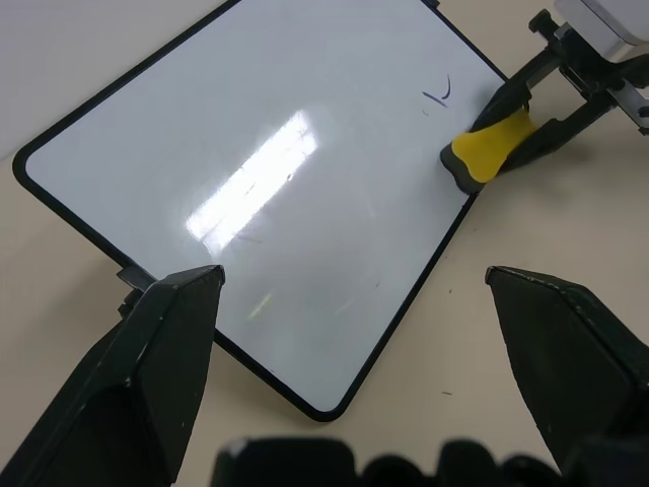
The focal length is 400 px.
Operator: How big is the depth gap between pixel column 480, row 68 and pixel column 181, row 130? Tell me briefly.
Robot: by 92 mm
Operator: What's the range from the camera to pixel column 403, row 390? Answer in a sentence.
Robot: The depth is 205 mm.
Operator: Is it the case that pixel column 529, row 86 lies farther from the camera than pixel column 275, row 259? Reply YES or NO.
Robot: YES
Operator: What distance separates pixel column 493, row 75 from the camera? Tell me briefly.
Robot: 297 mm.
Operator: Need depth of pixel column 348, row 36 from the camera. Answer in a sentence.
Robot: The camera is 260 mm from pixel column 348, row 36.
